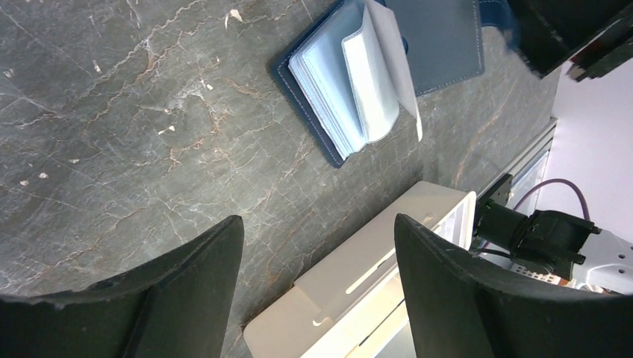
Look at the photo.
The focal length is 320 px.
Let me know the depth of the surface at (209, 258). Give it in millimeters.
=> 102 mm from the camera.
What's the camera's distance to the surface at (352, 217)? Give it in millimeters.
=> 314 mm from the camera.
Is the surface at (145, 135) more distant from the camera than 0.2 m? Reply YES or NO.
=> NO.
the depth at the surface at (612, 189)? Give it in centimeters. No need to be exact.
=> 64 cm or so.
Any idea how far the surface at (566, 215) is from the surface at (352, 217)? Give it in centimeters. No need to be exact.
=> roughly 33 cm
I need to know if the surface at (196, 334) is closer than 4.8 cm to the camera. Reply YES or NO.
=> NO.
